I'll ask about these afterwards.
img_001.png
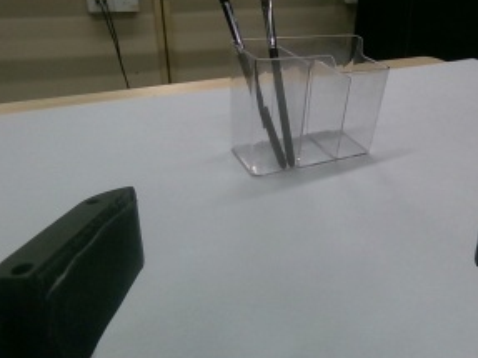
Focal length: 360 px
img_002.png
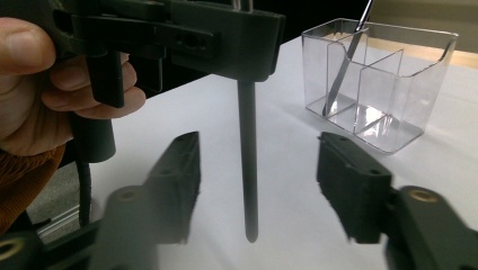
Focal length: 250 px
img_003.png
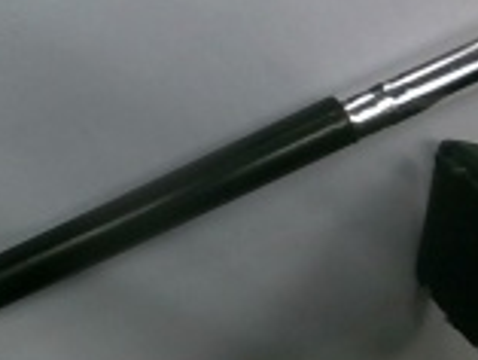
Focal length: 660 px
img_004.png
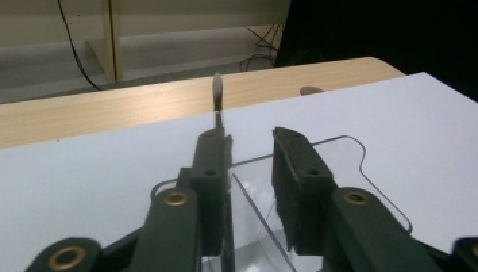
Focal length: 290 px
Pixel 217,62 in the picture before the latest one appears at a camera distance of 0.10 metres.
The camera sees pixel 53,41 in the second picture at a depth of 0.10 metres.
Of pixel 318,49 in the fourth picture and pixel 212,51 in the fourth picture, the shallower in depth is pixel 318,49 in the fourth picture.
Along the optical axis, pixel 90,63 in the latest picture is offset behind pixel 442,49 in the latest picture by 0.41 metres.
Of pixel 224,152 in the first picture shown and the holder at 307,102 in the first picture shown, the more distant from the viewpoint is pixel 224,152 in the first picture shown.
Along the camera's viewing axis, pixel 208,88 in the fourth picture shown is 0.41 metres out.
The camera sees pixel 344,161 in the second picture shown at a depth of 0.08 metres.
